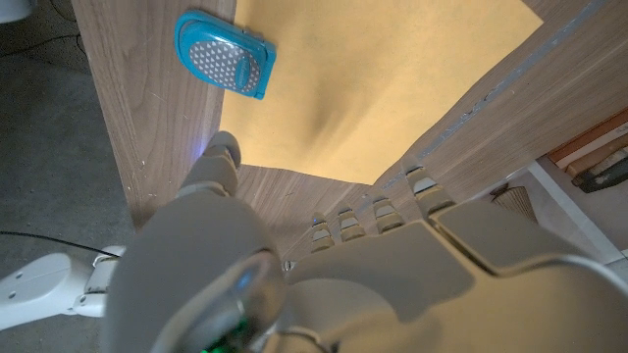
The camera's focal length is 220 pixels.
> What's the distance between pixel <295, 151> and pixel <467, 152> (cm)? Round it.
32 cm
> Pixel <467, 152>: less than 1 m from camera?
Yes
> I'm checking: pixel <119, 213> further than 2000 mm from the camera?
No
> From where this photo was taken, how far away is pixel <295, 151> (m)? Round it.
0.35 m
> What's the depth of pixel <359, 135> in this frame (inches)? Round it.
13 in
